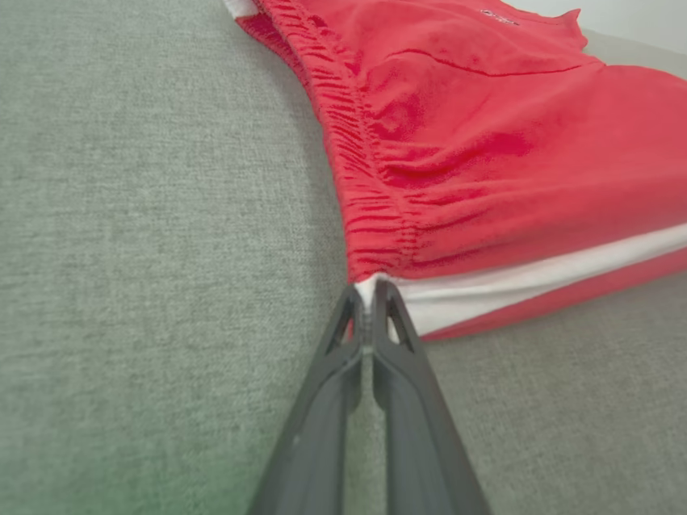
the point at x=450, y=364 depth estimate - 12.3cm
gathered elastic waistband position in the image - x=363, y=177
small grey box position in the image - No small grey box in this image
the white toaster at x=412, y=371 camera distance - Not in the image
